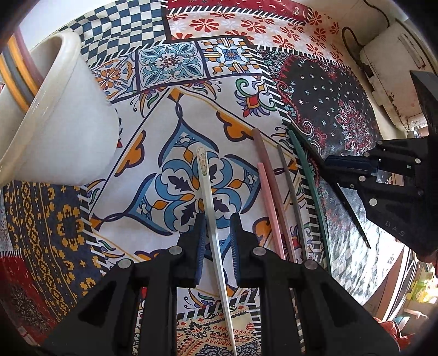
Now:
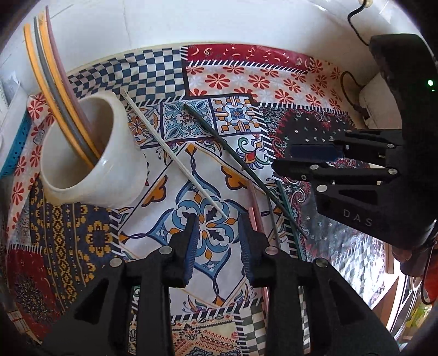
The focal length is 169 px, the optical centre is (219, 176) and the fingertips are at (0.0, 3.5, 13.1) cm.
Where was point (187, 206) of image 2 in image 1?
[174, 168]
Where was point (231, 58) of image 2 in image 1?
[219, 3]
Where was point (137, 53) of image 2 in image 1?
[108, 6]
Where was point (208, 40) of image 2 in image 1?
out of view
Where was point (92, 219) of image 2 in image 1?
[60, 204]
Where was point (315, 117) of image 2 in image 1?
[320, 66]
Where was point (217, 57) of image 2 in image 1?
[203, 3]
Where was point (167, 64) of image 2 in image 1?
[144, 15]
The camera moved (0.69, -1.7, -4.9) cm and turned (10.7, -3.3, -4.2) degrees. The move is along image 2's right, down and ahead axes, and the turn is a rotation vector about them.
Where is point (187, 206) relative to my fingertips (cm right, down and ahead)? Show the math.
In image 1: (174, 168)
Lens distortion: small
Without the rotation = (174, 168) rotated by (-10.7, 3.3, 4.2) degrees = (184, 197)
Disparity in y = 197 - 206 = -9 px, too small to triangulate
Estimated depth ~ 17.9 cm
Right of the camera ~ -3.5 cm
Down from the camera ~ 3.3 cm
Offset = (right, down, depth) - fingertips = (-3.5, 3.3, 17.9) - (0.0, 3.5, 13.1) = (-3.5, -0.2, 4.8) cm
Between the fingers? no
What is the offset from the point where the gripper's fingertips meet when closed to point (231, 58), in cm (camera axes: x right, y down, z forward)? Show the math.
In image 1: (219, 3)
Lens distortion: too large to triangulate
Estimated depth ~ 24.1 cm
Right of the camera ~ 2.1 cm
Down from the camera ~ -20.6 cm
Offset = (right, down, depth) - fingertips = (2.1, -20.6, 24.1) - (0.0, 3.5, 13.1) = (2.1, -24.1, 11.0) cm
Between the fingers? no
